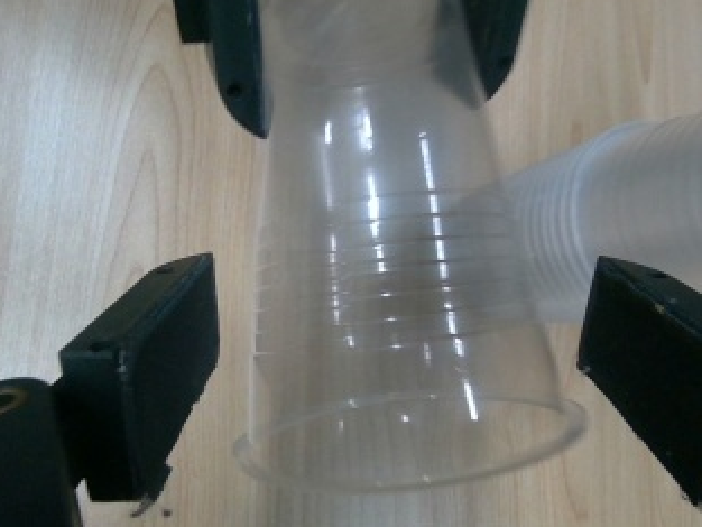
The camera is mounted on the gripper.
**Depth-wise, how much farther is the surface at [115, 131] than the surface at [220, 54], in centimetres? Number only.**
11.6

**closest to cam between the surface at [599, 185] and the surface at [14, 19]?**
surface at [599, 185]

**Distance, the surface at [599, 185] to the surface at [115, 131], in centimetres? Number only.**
18.7

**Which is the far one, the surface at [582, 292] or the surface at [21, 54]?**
surface at [21, 54]

